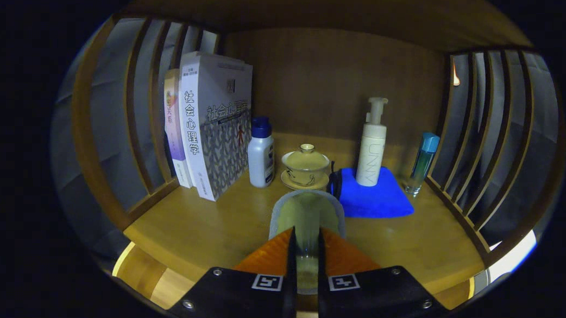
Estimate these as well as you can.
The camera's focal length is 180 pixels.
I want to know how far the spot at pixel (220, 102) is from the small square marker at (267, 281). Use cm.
27.2 centimeters
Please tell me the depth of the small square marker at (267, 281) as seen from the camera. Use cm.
6.7 centimeters
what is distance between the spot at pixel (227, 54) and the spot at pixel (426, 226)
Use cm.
57.1 centimeters
